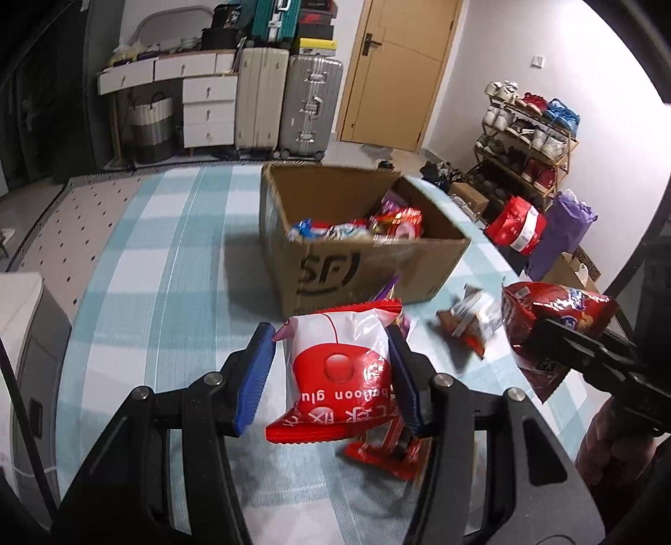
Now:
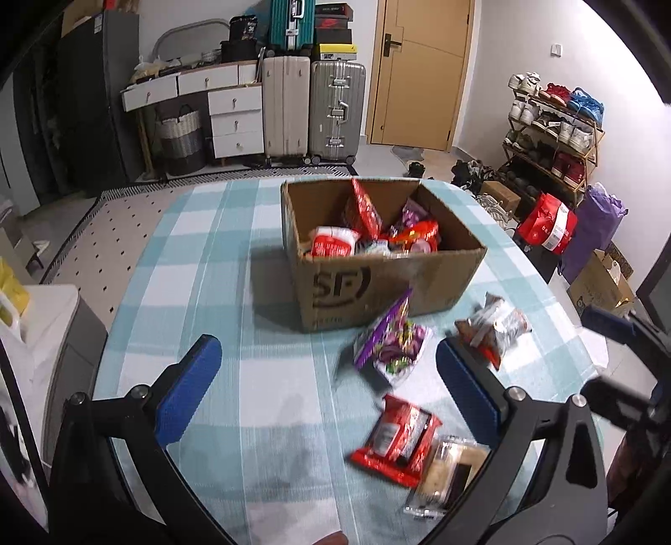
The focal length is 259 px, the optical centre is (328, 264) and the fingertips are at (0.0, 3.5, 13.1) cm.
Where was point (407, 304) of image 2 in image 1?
[393, 292]
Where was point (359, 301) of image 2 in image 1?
[344, 288]
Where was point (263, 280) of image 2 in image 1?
[238, 267]
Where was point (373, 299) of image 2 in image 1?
[357, 286]
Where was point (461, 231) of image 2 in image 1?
[444, 222]
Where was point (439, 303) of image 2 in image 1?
[421, 293]
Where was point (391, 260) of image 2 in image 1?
[380, 245]
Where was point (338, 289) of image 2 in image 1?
[325, 275]
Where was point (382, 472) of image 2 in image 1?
[378, 466]
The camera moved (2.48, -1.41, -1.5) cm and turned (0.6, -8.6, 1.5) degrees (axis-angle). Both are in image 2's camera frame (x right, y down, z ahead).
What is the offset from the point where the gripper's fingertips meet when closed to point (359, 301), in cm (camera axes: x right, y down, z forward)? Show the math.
Match in image 1: (344, 288)
Lens distortion: small
Corrected for the turn = (344, 288) rotated by (-0.6, 8.6, -1.5) degrees = (384, 290)
Shift in x = 384 − 359 = 25 px
Pixels from centre = 384 − 328 = 56 px
Depth = (focal length × move right − pixels from centre × move ahead) ÷ shift = (259 × 2.48 − 56 × (-1.5)) ÷ 25 = (642.32 − (-84)) ÷ 25 = 726.32 ÷ 25 = 29.1 cm
Right of the camera = (x − centre x) × depth ÷ focal length = (359 − 328) × 29.1 ÷ 259 = 3.5 cm
Down from the camera = (y − centre y) × depth ÷ focal length = (301 − 264) × 29.1 ÷ 259 = 4.2 cm
Offset = (right, down, depth) − fingertips = (3.5, 4.2, 29.1) − (0.0, 3.5, 13.1) = (3.5, 0.7, 16.0) cm
Between the fingers? no
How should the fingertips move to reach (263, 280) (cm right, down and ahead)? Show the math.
Match in image 1: (238, 267)
Lens distortion: too large to triangulate
Estimated depth ≈ 37.8 cm
Right of the camera ≈ -9.7 cm
Down from the camera ≈ 2.5 cm
Offset = (right, down, depth) − fingertips = (-9.7, 2.5, 37.8) − (0.0, 3.5, 13.1) = (-9.7, -1.0, 24.7) cm
Between the fingers? no
